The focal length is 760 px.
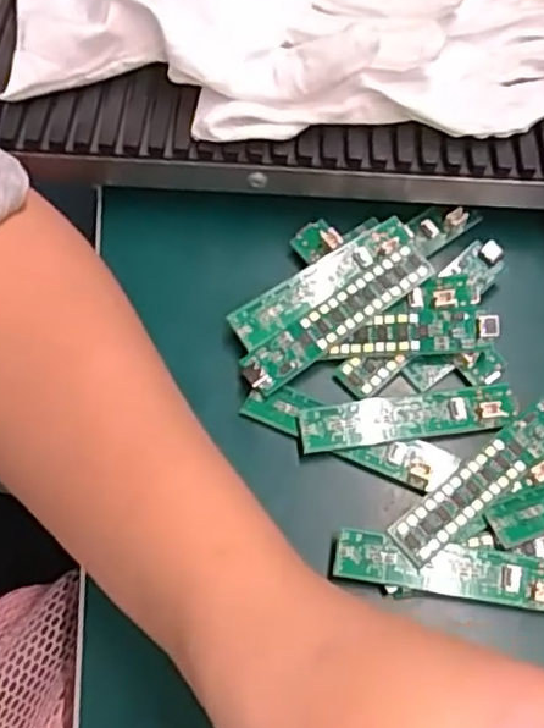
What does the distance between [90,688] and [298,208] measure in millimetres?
199

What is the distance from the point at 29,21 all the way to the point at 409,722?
283mm

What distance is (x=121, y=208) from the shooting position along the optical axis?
320mm

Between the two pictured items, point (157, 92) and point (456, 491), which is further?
point (157, 92)

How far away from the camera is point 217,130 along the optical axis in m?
0.292

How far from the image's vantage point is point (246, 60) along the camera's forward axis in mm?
284

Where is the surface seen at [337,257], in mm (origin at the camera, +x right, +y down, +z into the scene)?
(27, -43, 306)

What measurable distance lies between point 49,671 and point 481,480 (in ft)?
0.619

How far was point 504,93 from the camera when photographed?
297 millimetres

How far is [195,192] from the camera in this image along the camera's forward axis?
316 mm

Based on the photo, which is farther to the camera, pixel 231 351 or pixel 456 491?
pixel 231 351

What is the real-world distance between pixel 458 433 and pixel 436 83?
13.9 centimetres

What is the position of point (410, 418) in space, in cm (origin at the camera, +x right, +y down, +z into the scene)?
(5.3, 2.1, 28.4)

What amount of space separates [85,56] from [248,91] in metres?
0.066

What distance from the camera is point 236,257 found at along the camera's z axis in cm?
31.8

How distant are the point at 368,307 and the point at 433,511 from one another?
3.26 inches

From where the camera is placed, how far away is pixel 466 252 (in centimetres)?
30.9

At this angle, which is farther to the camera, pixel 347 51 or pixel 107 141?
pixel 107 141

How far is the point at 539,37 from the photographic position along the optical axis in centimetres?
30.8

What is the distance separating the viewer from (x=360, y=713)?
14.0 cm

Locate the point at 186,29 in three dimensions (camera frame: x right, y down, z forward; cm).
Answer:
(-3.2, -12.5, 28.8)
